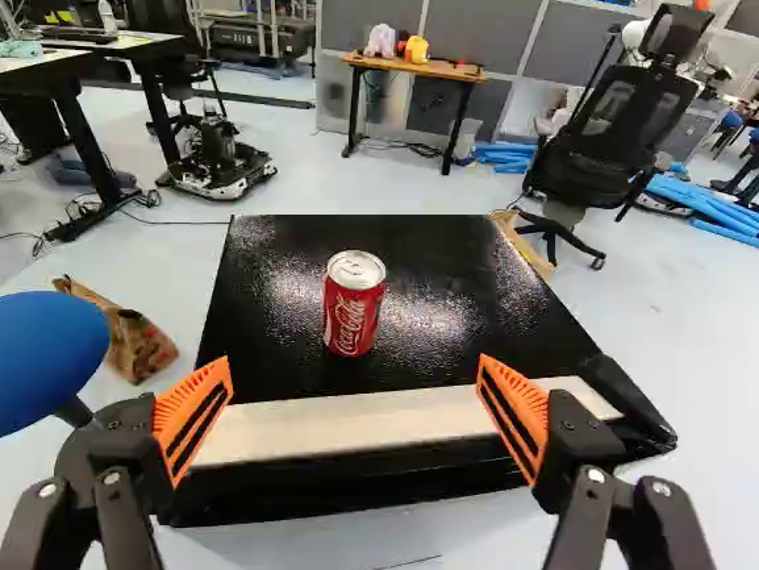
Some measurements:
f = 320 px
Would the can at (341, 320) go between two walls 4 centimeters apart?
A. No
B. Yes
A
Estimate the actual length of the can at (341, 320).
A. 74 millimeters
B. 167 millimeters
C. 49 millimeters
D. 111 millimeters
D
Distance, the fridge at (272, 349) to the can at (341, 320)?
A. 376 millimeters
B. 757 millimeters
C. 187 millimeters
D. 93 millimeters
D
